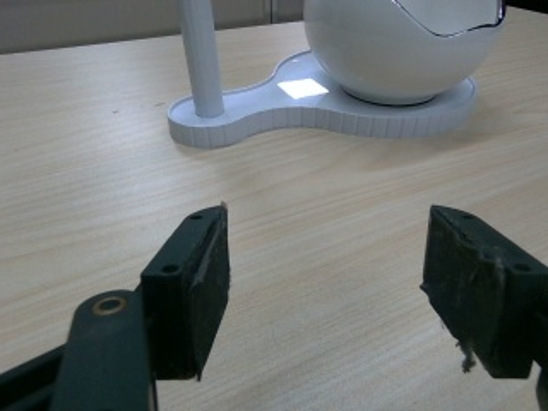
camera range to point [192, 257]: 3 in.
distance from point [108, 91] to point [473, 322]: 13 in.
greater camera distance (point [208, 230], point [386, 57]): Point [386, 57].
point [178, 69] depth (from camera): 15 in.
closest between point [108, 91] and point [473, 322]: Point [473, 322].
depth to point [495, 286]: 3 in.
